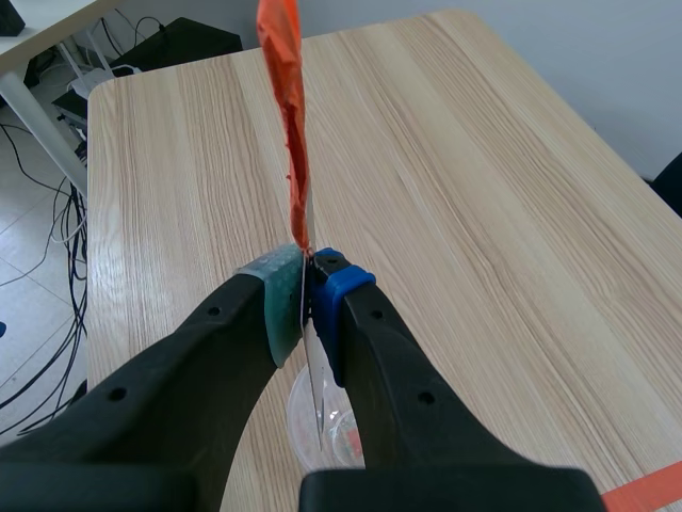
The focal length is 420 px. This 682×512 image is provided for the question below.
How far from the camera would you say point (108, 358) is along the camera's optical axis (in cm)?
36.9

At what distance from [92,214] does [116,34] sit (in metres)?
1.027

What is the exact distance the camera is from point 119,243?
0.435 meters

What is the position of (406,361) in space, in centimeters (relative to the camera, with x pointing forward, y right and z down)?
(7.5, 1.1, 1.9)

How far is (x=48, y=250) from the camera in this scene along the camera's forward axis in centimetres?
133.3

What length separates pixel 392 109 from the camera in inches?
21.44

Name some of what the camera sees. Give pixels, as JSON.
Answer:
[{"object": "beaker", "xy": [304, 421]}]

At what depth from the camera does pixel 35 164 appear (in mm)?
1547

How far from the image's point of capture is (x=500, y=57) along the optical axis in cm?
60.6

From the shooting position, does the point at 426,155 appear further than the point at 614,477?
Yes

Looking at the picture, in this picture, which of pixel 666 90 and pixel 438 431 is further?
pixel 666 90

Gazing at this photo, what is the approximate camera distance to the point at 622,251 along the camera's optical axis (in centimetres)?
42.3

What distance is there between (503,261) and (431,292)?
0.275 ft

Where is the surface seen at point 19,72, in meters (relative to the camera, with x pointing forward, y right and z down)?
(0.669, -0.534, -0.296)

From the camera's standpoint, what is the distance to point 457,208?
0.455m

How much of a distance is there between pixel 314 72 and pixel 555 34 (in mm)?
547

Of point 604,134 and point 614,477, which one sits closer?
point 614,477

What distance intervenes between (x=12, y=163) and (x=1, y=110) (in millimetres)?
348
